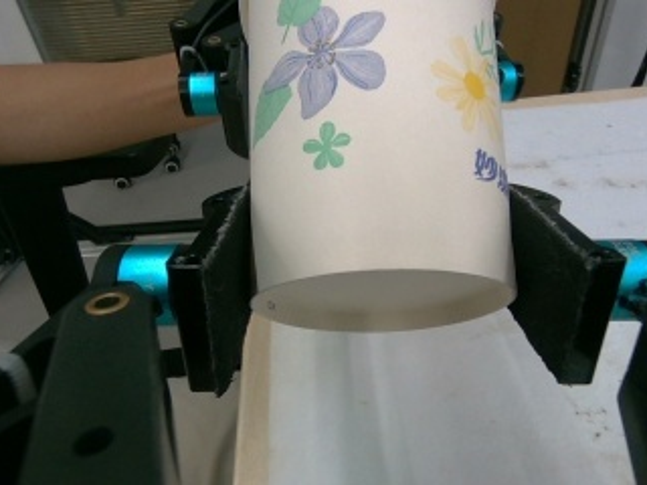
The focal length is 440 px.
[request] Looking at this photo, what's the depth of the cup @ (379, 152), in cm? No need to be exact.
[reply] About 7 cm
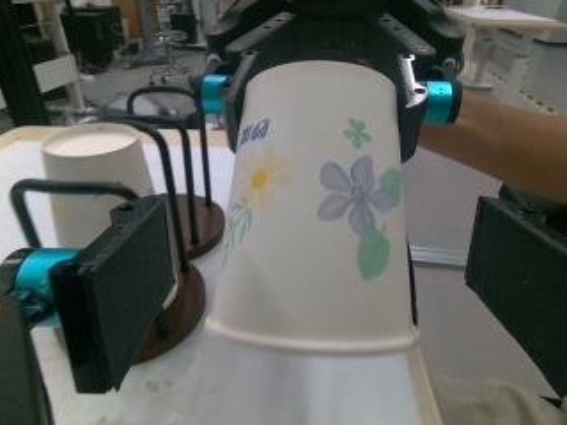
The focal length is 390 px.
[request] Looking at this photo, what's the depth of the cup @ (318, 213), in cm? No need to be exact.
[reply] About 11 cm
